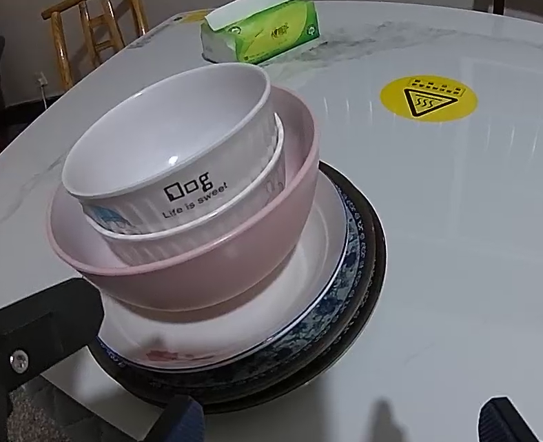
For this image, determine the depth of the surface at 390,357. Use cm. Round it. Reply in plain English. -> Measured from the camera, the surface at 390,357 is 22 centimeters away.
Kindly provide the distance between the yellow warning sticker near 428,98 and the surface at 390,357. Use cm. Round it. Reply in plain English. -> Straight-line distance, the yellow warning sticker near 428,98 to the surface at 390,357: 28 centimeters.
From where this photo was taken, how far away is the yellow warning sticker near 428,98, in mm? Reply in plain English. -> The camera sees the yellow warning sticker near 428,98 at a depth of 394 millimeters.
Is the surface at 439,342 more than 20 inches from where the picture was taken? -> no
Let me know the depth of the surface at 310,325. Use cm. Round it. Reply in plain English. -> The distance from the camera to the surface at 310,325 is 20 centimeters.
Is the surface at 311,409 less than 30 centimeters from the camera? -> yes
